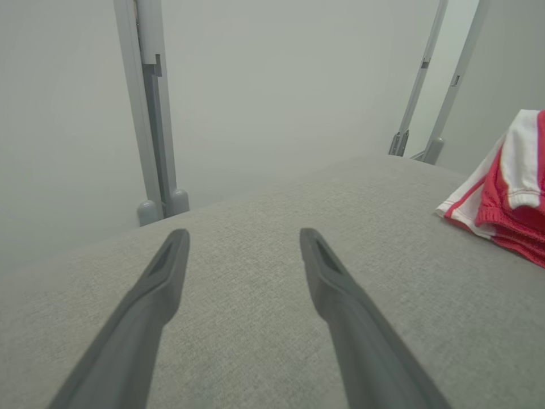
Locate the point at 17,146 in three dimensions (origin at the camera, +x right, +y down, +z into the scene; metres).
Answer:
(-0.368, -0.085, 0.367)

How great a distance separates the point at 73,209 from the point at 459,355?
55.0 cm

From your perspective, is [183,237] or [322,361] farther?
[322,361]

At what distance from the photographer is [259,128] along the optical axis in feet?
2.256

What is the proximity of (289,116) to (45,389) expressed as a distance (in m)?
0.708

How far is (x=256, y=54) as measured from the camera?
1.942ft

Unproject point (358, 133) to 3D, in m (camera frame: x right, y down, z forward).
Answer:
(0.292, -0.241, 0.993)

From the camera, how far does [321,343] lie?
0.173 m

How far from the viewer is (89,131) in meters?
0.431

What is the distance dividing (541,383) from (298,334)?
14.8 centimetres

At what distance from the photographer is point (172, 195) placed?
1.974 feet

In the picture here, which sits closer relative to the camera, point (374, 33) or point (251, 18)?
point (251, 18)

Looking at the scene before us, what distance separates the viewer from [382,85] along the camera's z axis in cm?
96.2

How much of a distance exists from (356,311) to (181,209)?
597 millimetres

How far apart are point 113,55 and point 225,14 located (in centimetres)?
21.8

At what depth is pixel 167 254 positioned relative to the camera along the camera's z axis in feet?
0.284

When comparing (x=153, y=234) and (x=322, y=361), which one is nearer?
(x=322, y=361)

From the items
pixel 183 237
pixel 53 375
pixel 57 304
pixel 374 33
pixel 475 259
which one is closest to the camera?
pixel 183 237

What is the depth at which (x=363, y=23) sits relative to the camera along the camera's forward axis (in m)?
0.768

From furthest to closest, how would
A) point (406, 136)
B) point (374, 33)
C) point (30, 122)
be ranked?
point (406, 136) → point (374, 33) → point (30, 122)

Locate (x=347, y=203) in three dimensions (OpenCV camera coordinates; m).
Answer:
(0.089, 0.000, 0.345)

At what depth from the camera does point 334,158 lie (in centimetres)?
96.5

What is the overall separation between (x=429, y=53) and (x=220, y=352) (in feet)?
4.071
